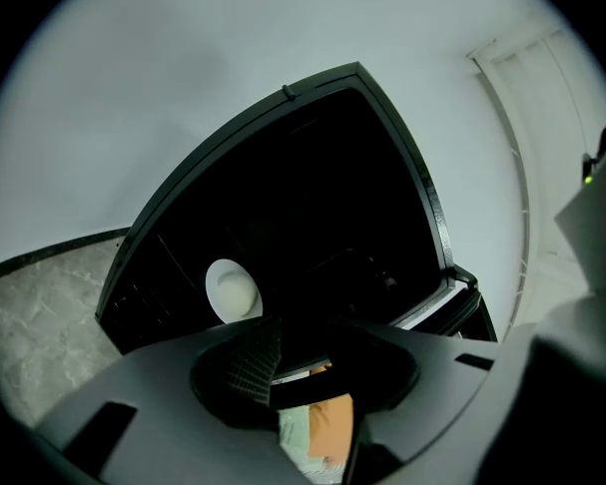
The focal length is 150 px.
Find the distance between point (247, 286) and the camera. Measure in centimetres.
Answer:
approximately 27.8 cm
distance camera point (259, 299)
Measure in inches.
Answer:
approximately 12.1 in
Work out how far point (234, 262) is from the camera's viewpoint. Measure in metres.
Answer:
approximately 0.309 m
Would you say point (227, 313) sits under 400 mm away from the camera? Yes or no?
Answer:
yes
